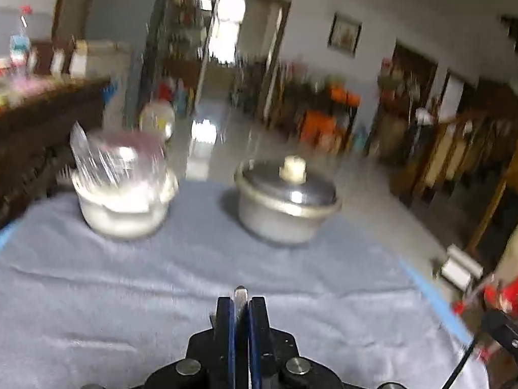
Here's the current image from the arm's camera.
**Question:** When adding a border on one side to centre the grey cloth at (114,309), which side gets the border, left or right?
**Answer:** left

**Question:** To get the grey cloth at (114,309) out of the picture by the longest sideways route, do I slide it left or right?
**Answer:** right

